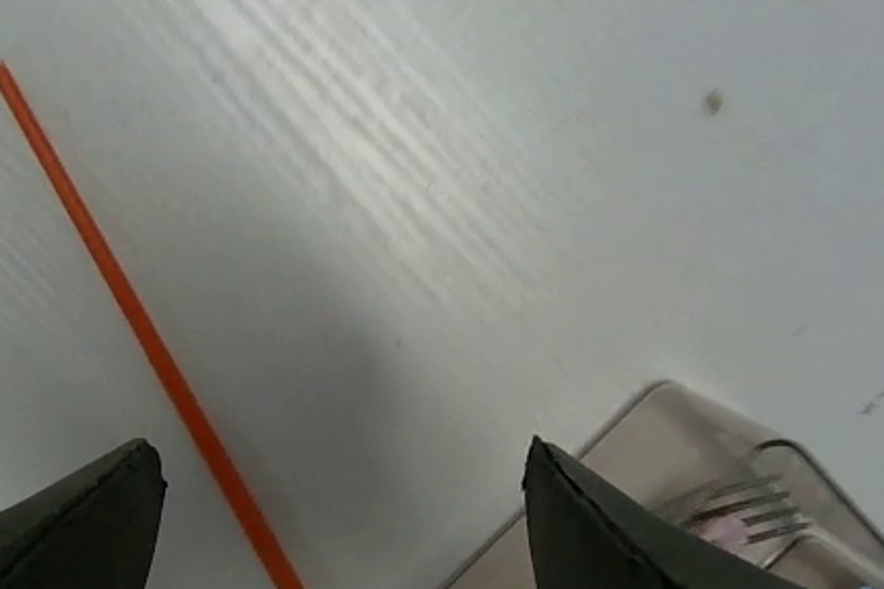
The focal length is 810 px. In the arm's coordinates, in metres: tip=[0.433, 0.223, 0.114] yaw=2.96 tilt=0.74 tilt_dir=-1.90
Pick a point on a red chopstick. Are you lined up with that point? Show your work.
Red chopstick: pixel (151, 346)
Where the gripper would land if lowered straight down: (315, 375)
Gap right in the picture ≈ -0.046 m
Gap up in the picture ≈ 0.009 m
Picture right, in the arm's axes = (cos(yaw), sin(yaw)) = (cos(2.96), sin(2.96)) = (-0.984, 0.181)
Picture up, in the arm's axes = (-sin(yaw), cos(yaw)) = (-0.181, -0.984)
Move = gap right × picture right + gap up × picture up = -0.046 × (-0.984, 0.181) + 0.009 × (-0.181, -0.984) = (0.044, -0.017) m
Target = tip + move = (0.433, 0.223) + (0.044, -0.017) = (0.477, 0.206) m
Distance to move = √(0.044² + (-0.017)²) = 0.047 m
Lined up (within 0.02 m)? 0.047 ≥ 0.02, so no
